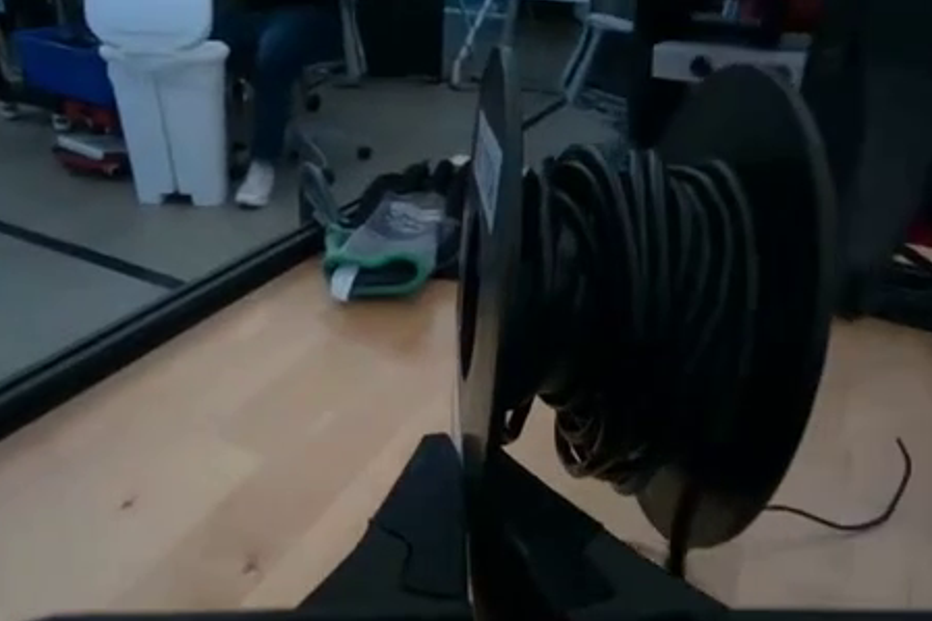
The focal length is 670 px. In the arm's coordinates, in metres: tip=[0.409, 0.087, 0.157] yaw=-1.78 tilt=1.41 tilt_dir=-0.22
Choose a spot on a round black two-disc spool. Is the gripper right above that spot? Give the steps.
Round black two-disc spool: pixel (652, 289)
Spot straight below the gripper: (471, 473)
Error right in the picture ≈ 0.022 m
Error up in the picture ≈ -0.001 m
Picture right, in the arm's axes = (cos(yaw), sin(yaw)) = (cos(-1.78), sin(-1.78)) = (-0.208, -0.978)
Picture up, in the arm's axes = (-sin(yaw), cos(yaw)) = (0.978, -0.208)
Move = error right × picture right + error up × picture up = 0.022 × (-0.208, -0.978) + (-0.001) × (0.978, -0.208) = (-0.006, -0.021) m
Goal = tip + move = (0.409, 0.087) + (-0.006, -0.021) = (0.403, 0.066) m
Length of the move = √((-0.006)² + (-0.021)²) = 0.022 m
Lined up (within 0.02 m)? 0.022 ≥ 0.02, so no
